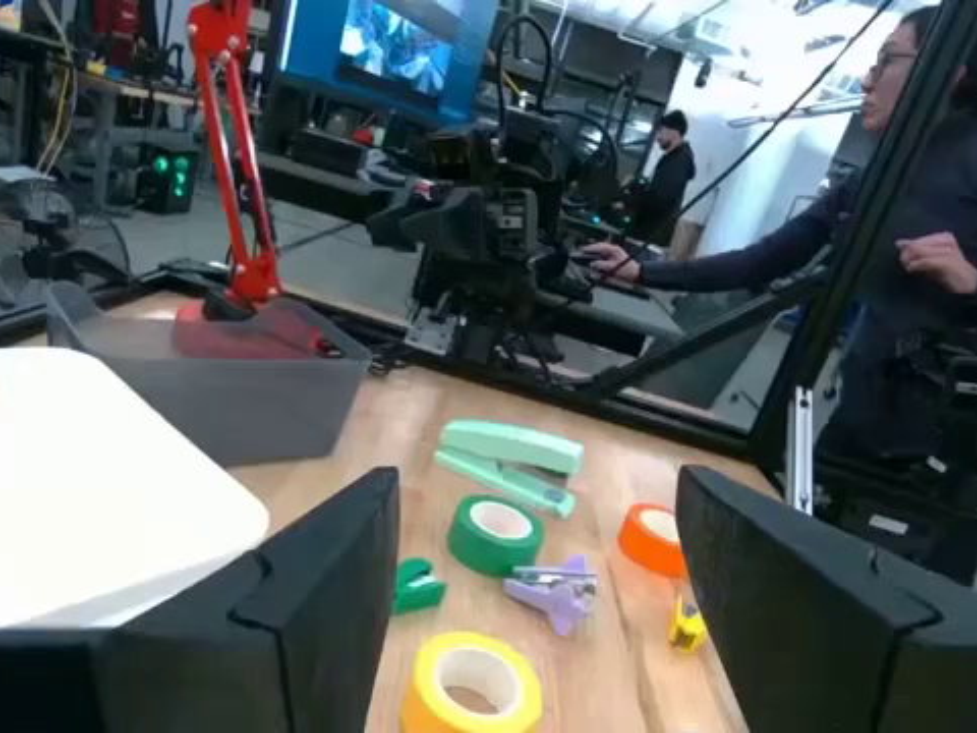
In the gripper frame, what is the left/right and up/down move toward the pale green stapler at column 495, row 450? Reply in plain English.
To center the pale green stapler at column 495, row 450 on the tool axis, the gripper moves 0.4cm to the right and 18.0cm down.
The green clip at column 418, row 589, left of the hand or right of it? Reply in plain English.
Measured against the claw, the green clip at column 418, row 589 lies left.
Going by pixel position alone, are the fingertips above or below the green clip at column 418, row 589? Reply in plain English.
The fingertips appear above the green clip at column 418, row 589 in the photo.
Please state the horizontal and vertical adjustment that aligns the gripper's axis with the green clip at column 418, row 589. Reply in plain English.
The sideways and vertical offset from the gripper's axis to the green clip at column 418, row 589 is 4.3cm to the left and 18.2cm down.
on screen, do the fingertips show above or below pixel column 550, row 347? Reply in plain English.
In the image, the fingertips are below pixel column 550, row 347.
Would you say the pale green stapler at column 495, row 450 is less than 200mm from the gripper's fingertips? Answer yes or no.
No.
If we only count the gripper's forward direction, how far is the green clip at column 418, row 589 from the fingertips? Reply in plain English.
Along the tool axis, the green clip at column 418, row 589 sits beyond the tool tip by 20.6cm.
